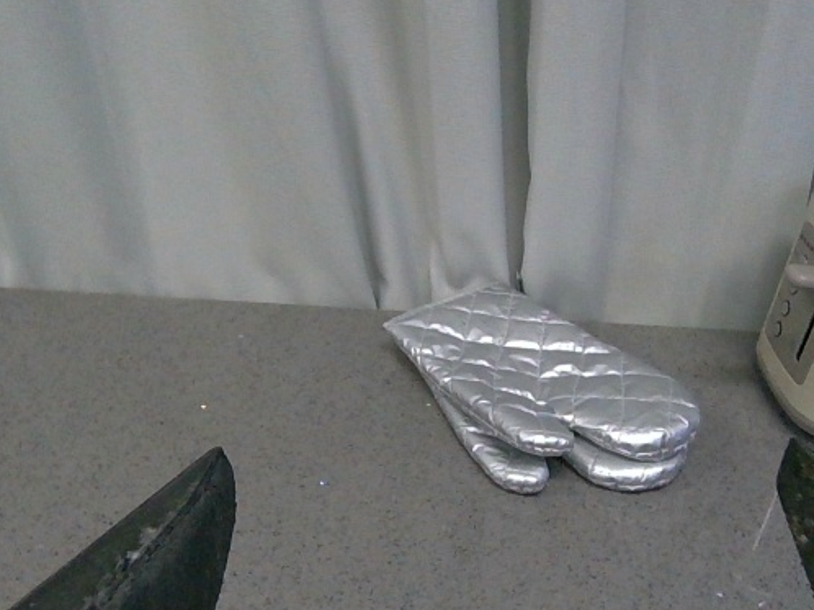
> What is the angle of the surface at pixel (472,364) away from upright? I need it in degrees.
approximately 84 deg
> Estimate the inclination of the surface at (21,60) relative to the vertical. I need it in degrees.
approximately 0 deg
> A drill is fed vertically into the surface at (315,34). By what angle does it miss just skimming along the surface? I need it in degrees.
approximately 0 deg
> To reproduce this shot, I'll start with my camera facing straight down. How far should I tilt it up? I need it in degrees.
approximately 61 deg
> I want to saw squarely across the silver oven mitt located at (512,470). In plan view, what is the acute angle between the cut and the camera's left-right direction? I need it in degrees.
approximately 39 deg
